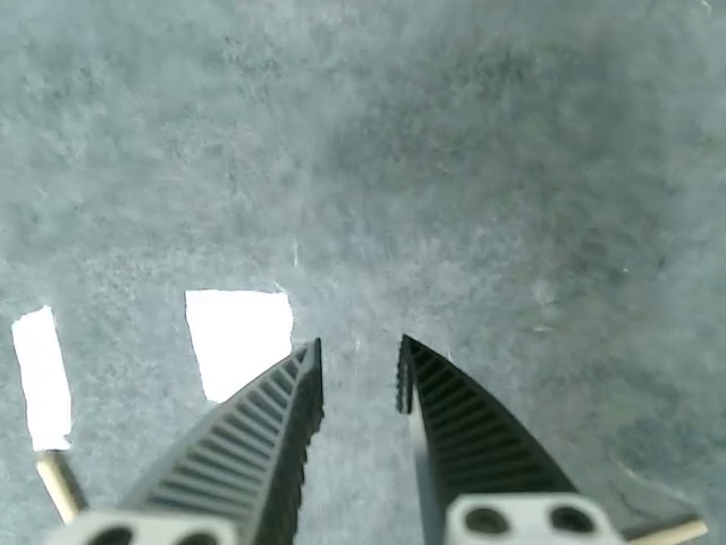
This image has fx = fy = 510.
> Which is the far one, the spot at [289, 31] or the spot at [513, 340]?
the spot at [513, 340]
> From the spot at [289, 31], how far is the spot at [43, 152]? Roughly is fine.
9 cm
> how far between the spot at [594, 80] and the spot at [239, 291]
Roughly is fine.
13 cm
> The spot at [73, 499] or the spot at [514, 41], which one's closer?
the spot at [514, 41]
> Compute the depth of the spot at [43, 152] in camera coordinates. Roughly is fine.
17 cm
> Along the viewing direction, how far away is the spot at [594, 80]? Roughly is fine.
16 cm
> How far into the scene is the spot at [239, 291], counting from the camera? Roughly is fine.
18 cm
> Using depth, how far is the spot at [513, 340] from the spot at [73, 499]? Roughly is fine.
18 cm
